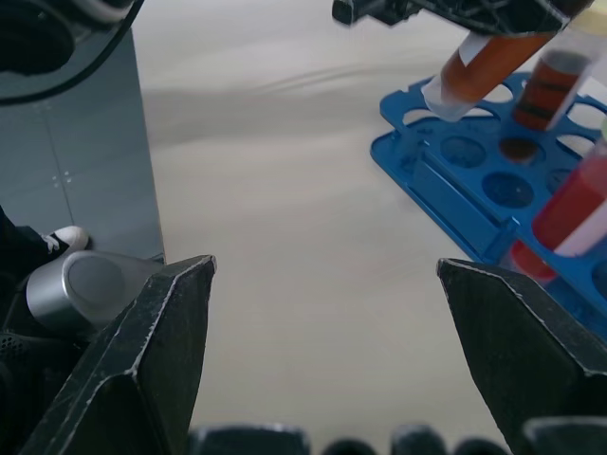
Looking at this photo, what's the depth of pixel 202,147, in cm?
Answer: 28.7 centimetres or so.
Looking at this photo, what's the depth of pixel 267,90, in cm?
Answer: 32.5 centimetres or so.
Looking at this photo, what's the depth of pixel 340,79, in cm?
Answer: 33.1 centimetres or so.
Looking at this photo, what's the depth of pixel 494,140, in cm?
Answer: 23.4 centimetres or so.
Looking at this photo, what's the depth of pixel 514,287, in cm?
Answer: 7.2 centimetres or so.
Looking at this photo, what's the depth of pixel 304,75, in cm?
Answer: 33.6 centimetres or so.
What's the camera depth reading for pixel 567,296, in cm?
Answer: I'd say 18.7 centimetres.
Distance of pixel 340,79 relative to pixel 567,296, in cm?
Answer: My estimate is 24.1 centimetres.
